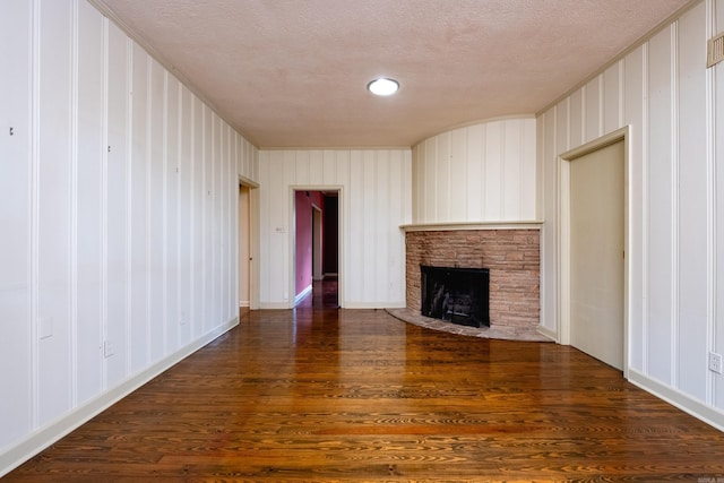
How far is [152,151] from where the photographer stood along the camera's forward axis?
262 cm

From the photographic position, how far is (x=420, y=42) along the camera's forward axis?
7.98ft

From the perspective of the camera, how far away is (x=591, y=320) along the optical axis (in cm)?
316

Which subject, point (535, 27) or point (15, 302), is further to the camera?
point (535, 27)

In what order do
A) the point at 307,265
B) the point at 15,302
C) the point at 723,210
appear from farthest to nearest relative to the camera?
the point at 307,265
the point at 723,210
the point at 15,302

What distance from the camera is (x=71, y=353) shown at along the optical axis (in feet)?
6.17

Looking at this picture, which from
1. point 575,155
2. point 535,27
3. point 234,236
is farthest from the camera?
point 234,236

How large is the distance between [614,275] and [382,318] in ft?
9.16

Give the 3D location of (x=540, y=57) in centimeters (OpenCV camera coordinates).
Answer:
(146, -152, 265)

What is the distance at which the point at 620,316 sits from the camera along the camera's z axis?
2.80 metres

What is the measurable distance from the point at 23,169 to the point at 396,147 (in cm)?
449

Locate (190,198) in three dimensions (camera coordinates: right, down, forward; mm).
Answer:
(-1703, -427, 3203)

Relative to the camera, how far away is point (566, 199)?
11.3 ft

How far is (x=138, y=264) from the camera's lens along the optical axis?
8.04 ft

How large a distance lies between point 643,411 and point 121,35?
4379 millimetres

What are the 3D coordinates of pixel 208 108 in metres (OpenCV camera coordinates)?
(-1.69, -1.47, 3.54)

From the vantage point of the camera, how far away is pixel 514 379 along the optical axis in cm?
261

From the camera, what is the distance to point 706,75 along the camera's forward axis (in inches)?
78.4

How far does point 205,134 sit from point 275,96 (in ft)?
2.86

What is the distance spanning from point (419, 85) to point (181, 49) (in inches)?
81.2

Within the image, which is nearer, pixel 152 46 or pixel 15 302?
pixel 15 302

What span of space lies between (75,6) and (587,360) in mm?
4716

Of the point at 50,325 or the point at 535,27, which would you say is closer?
the point at 50,325
